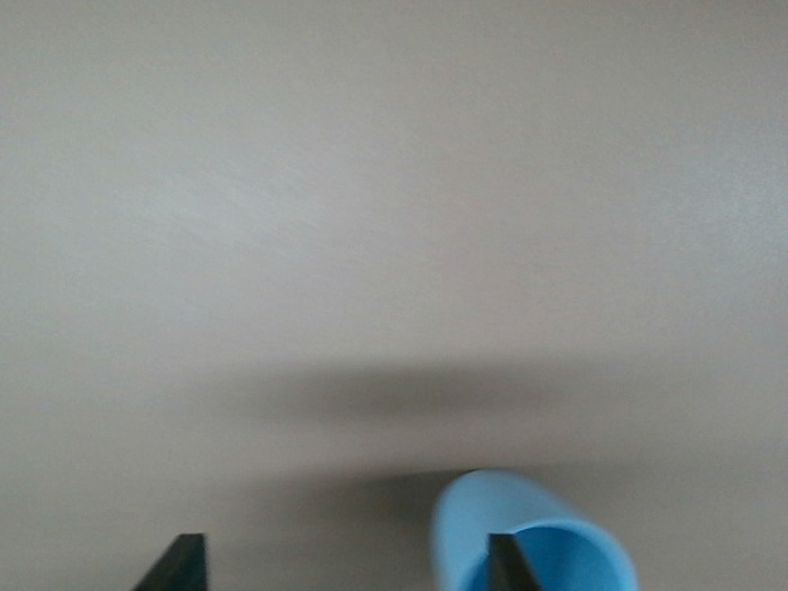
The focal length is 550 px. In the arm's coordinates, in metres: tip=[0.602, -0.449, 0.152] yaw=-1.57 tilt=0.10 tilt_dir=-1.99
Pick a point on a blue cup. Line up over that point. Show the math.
Blue cup: pixel (576, 560)
Where the gripper would land: (340, 415)
Error right in the image ≈ 0.111 m
Error up in the image ≈ -0.056 m
Image right, in the arm's axes = (cos(yaw), sin(yaw)) = (cos(-1.57), sin(-1.57)) = (0.001, -1.000)
Image up, in the arm's axes = (-sin(yaw), cos(yaw)) = (1.000, 0.001)
Move = error right × image right + error up × image up = 0.111 × (0.001, -1.000) + (-0.056) × (1.000, 0.001) = (-0.056, -0.111) m
New position = tip + move = (0.602, -0.449) + (-0.056, -0.111) = (0.546, -0.560) m
Distance to move = √((-0.056)² + (-0.111)²) = 0.124 m
Lined up before the move (within 0.02 m)? 0.124 ≥ 0.02, so no
